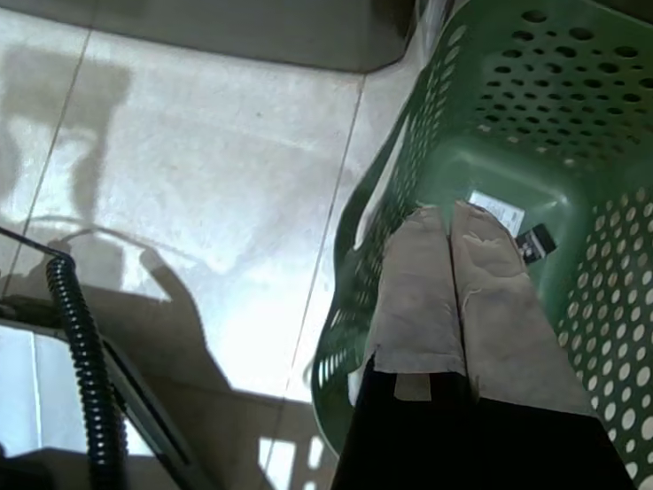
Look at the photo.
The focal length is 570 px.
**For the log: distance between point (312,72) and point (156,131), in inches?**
7.8in

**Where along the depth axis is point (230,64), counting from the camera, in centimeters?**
70.7cm

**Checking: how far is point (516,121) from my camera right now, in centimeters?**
58.3cm

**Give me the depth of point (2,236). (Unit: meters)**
0.702m

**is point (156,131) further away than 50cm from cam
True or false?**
True

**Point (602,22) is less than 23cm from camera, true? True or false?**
False

